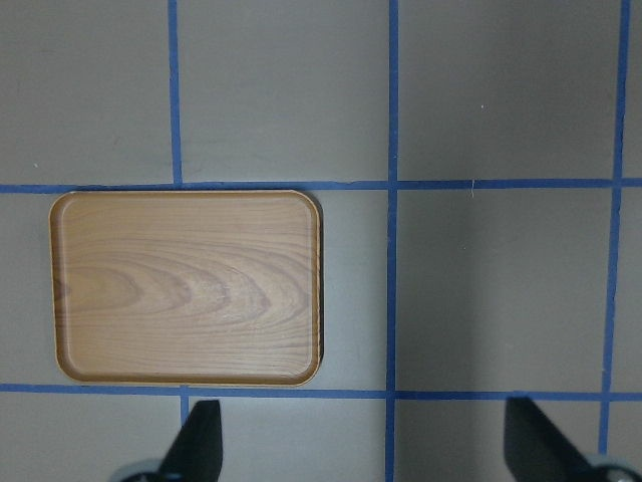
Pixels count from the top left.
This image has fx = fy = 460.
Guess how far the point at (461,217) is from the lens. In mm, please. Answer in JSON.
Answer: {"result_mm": 513}
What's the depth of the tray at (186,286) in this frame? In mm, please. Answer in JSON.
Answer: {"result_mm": 535}
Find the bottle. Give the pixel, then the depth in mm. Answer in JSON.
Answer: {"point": null, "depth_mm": null}
